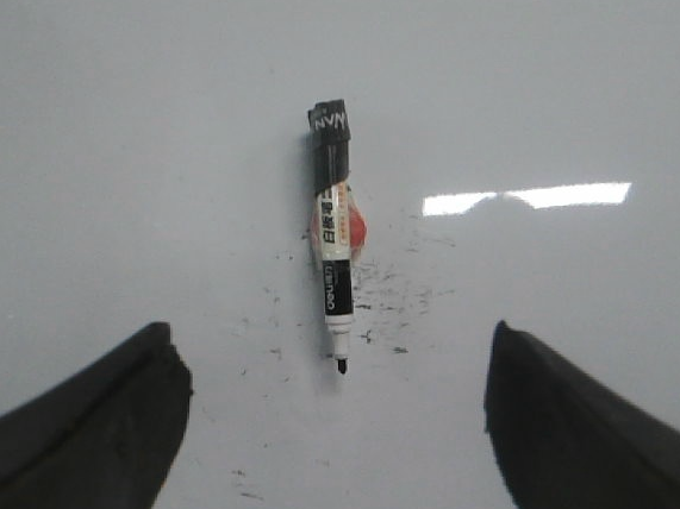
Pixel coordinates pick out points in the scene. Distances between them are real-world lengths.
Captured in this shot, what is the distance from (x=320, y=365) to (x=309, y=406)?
23mm

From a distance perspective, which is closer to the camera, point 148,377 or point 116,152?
point 148,377

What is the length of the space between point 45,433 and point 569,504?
0.074 meters

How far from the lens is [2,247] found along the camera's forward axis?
0.335 metres

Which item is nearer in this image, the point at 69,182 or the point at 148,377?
the point at 148,377

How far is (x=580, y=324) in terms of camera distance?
0.316 meters

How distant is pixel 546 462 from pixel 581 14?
28.5 cm

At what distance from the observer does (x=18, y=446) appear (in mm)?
74

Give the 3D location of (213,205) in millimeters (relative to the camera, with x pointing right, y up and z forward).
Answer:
(-71, 28, 327)

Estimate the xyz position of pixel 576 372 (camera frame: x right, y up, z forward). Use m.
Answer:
(0.039, -0.019, 0.098)

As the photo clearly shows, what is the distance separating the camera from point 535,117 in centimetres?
31.4

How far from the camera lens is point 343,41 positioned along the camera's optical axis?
31.9cm

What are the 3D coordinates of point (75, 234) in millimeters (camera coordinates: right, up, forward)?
(-149, 11, 332)

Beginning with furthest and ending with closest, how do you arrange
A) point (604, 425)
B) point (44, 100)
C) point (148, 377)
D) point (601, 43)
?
point (44, 100)
point (601, 43)
point (148, 377)
point (604, 425)

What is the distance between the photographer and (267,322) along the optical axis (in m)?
0.327

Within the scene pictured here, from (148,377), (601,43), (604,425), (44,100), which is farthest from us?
(44,100)

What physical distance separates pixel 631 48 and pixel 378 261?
177 mm

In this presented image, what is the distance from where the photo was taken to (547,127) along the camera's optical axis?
31.3cm

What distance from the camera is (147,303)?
33.1 cm

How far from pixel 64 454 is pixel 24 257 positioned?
0.970 feet

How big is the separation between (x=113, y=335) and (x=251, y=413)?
0.089m

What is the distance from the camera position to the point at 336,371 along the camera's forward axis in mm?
326
